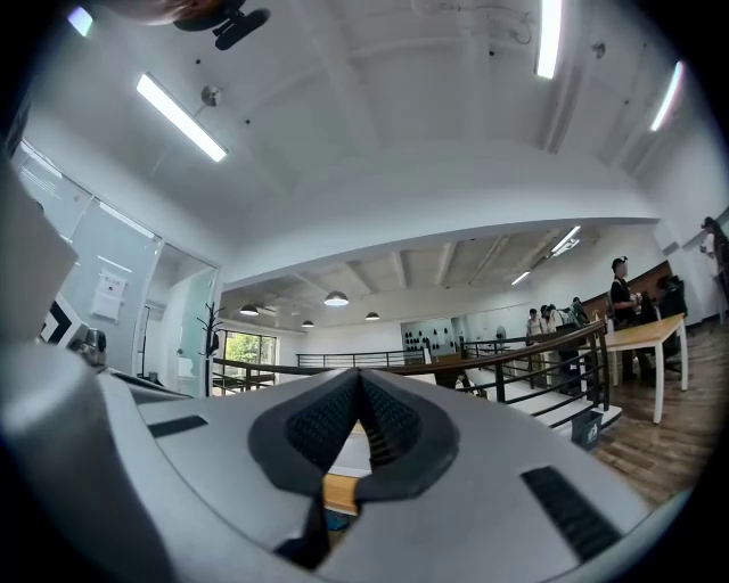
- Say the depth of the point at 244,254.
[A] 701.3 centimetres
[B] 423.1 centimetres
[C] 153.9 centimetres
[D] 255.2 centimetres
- D
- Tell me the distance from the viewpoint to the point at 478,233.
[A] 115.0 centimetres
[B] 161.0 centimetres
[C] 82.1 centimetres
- B
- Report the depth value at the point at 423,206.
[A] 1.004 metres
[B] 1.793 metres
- B
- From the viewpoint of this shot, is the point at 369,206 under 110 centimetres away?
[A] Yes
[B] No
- B
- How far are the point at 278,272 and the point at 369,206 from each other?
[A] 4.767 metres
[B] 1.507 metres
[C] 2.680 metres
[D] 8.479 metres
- B
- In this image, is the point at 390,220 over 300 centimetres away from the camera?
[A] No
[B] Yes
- A
